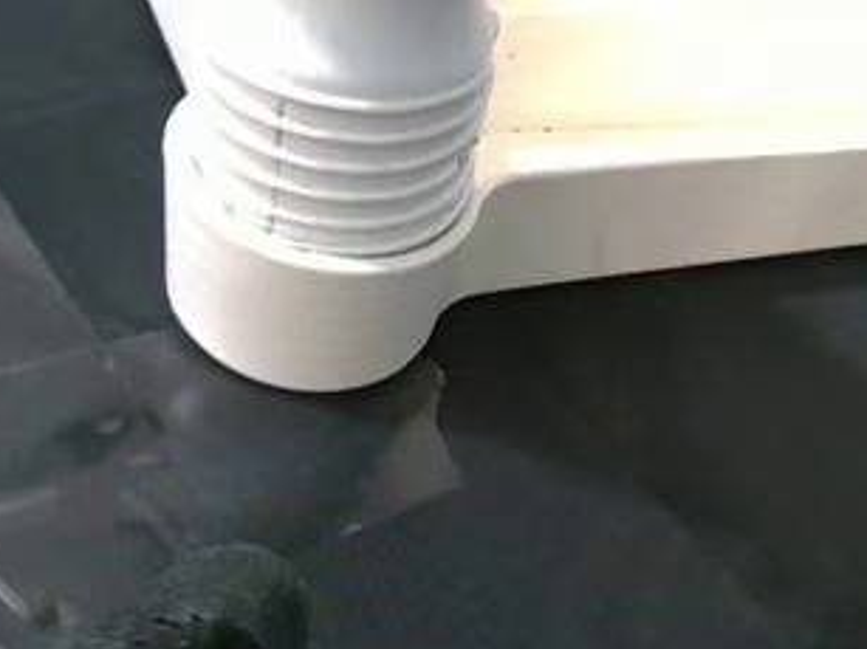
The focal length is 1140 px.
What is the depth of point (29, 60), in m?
0.225
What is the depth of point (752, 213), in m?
0.241
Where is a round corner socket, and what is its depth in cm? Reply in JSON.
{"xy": [300, 320], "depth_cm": 18.8}
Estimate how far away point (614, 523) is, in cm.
20.6
